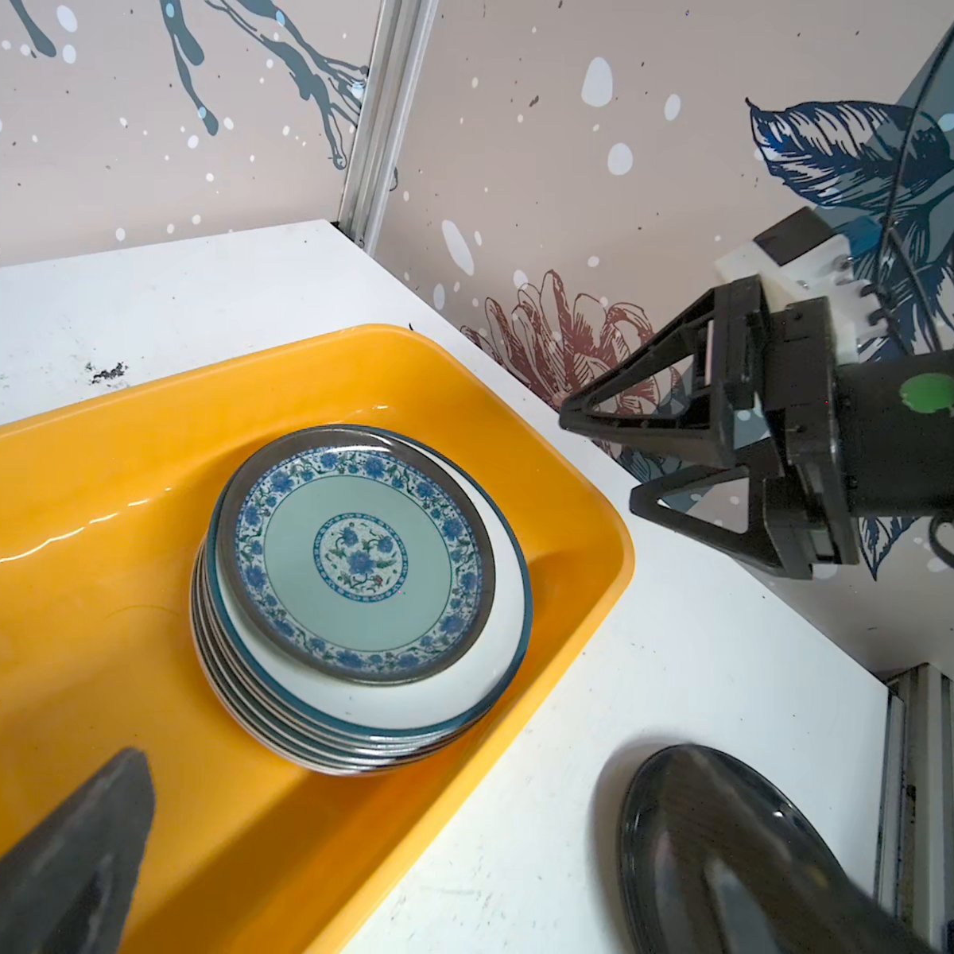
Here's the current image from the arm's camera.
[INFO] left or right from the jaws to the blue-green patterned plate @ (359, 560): Left.
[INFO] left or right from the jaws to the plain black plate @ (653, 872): Right.
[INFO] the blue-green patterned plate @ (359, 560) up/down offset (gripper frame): Down: 0.089 m.
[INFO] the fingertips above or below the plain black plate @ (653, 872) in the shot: Above.
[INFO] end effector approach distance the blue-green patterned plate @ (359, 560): 0.180 m.
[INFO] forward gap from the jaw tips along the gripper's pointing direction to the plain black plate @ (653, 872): 0.095 m.
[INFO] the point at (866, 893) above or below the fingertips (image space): Below.
